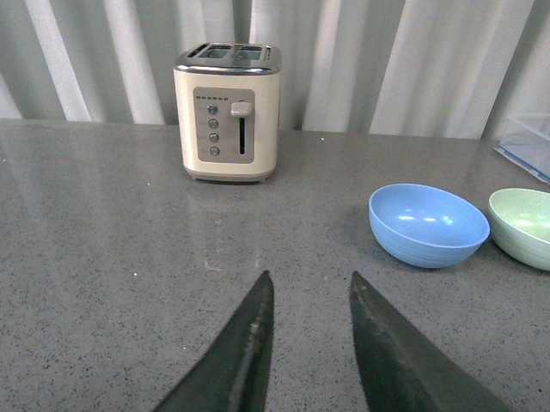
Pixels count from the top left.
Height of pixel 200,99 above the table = 139 mm
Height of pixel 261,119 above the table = 115 mm
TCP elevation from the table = 188 mm
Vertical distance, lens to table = 260 mm
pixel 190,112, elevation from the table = 120 mm
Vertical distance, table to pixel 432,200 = 41 mm
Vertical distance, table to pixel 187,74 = 171 mm
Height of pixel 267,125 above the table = 104 mm
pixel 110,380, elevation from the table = 0 mm
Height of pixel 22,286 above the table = 0 mm
